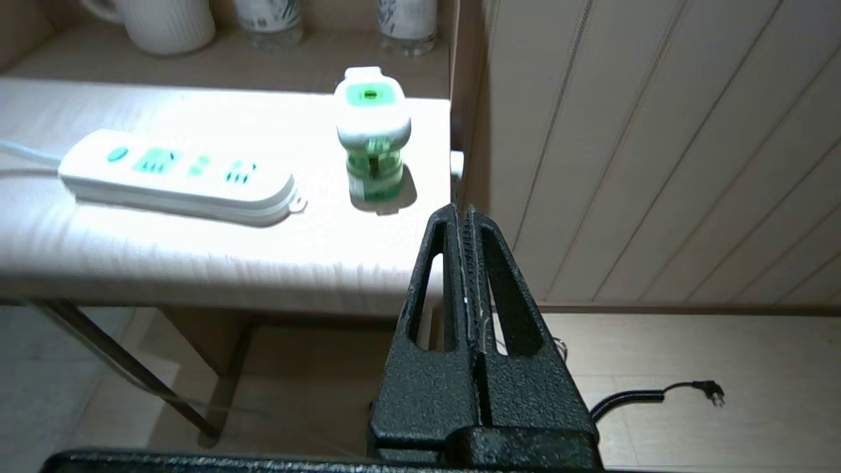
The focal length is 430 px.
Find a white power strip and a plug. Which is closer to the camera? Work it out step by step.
White power strip: pixel (123, 169), depth ≈ 29.7 cm
Plug: pixel (713, 393), depth ≈ 97.2 cm
Compare the depths: 29.7 < 97.2
Closer: white power strip
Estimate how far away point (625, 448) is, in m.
0.903
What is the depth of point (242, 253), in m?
0.292
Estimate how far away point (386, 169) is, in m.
0.301
